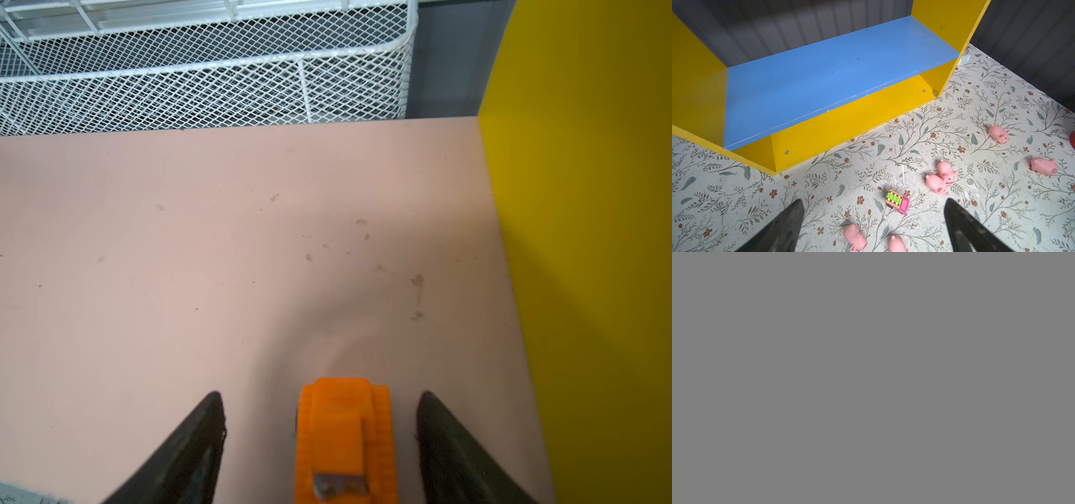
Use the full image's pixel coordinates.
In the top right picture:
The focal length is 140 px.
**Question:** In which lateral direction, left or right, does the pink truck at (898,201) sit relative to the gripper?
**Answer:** right

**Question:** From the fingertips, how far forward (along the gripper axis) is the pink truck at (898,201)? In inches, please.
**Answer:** 4.9 in

